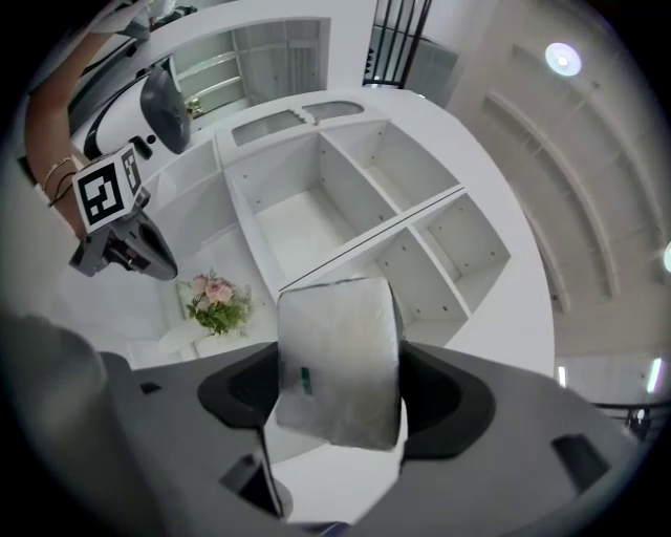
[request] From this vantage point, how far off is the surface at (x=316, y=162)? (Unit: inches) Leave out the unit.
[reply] 20.7
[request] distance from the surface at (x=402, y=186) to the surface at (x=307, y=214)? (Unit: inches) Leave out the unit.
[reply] 17.3
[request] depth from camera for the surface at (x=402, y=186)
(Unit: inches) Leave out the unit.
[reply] 25.3
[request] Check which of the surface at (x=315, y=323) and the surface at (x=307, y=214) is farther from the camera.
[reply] surface at (x=307, y=214)
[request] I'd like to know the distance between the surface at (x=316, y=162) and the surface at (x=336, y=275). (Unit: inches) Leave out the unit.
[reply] 17.7
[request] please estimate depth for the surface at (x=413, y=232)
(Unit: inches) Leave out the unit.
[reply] 13.0
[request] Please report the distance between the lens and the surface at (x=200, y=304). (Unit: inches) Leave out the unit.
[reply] 13.0
